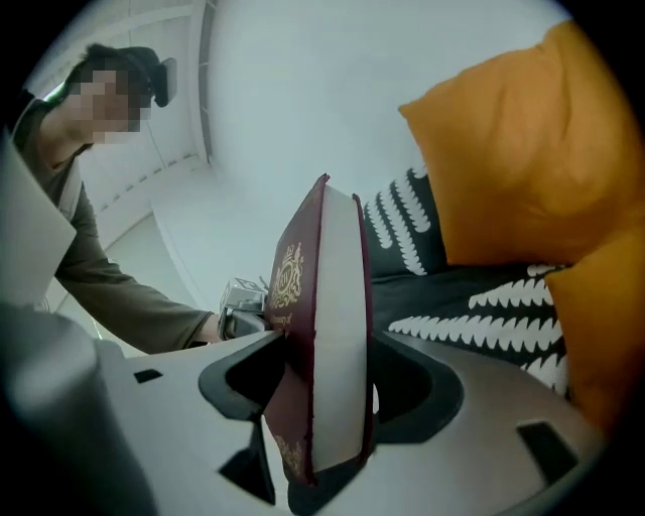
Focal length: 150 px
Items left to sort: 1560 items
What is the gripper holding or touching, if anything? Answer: A dark red hardcover book
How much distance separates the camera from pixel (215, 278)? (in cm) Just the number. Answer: 138.1
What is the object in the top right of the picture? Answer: An orange cushion
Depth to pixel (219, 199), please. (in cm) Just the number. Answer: 158.1
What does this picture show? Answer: A wide-angle view past a pale gripper with a dark red book upright between its jaws, with orange and patterned cushions on the right and a person wearing a cap on the left.
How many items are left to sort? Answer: There are 1560 items left to sort.
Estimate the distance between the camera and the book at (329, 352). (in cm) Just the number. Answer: 7.3
